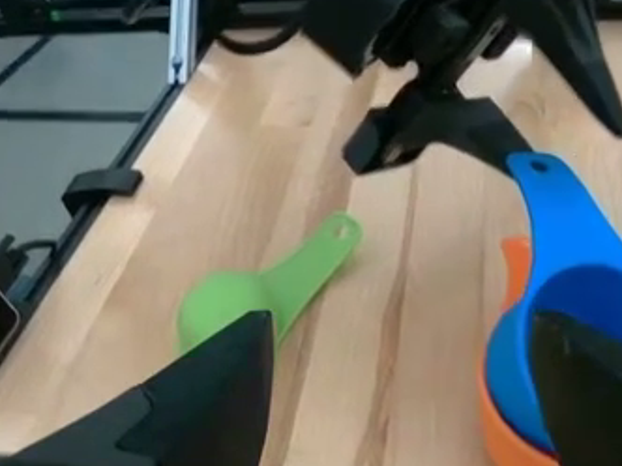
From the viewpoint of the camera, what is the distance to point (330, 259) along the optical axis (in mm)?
369

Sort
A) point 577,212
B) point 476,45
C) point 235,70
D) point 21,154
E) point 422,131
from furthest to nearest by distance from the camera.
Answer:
point 21,154 → point 235,70 → point 422,131 → point 476,45 → point 577,212

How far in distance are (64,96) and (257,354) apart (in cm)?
249.8

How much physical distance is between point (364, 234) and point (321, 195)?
0.170 feet

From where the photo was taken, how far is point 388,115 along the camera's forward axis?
12.27 inches

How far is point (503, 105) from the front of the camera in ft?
1.549

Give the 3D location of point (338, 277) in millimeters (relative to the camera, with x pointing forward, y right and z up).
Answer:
(367, 17, -27)

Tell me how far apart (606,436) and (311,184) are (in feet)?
1.197

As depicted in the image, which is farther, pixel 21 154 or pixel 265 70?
pixel 21 154

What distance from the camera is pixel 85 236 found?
43.3 cm

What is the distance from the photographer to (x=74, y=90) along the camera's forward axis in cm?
236.2

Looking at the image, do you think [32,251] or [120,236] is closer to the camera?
[120,236]

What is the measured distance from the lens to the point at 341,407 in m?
0.304

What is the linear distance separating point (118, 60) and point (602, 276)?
8.344ft

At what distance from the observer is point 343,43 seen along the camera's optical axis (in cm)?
25.5

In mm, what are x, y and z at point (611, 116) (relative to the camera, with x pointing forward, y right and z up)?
(246, 126, 49)

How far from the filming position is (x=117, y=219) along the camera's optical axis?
1.447 ft

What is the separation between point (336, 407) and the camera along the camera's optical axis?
305 mm

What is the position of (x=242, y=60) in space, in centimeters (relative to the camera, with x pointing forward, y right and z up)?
(59.0, -6.5, 16.7)

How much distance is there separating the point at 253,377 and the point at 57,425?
0.906 feet

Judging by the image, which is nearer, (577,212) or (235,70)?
(577,212)

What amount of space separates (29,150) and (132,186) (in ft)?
6.040

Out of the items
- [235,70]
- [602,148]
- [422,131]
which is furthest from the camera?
[235,70]
